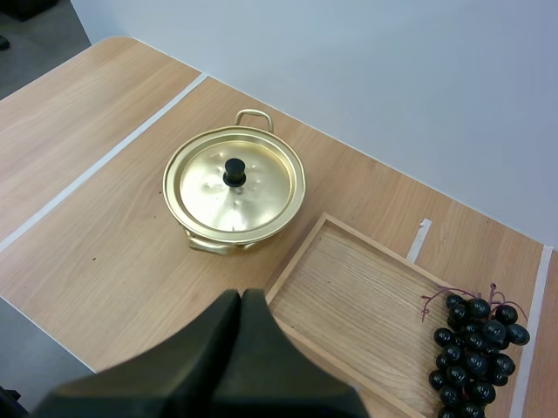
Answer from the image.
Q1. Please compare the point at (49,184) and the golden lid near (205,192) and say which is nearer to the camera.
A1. golden lid near (205,192)

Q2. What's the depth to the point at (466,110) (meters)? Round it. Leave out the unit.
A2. 0.40

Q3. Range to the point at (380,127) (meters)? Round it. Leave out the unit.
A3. 0.49

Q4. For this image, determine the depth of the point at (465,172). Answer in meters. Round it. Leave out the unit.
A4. 0.47

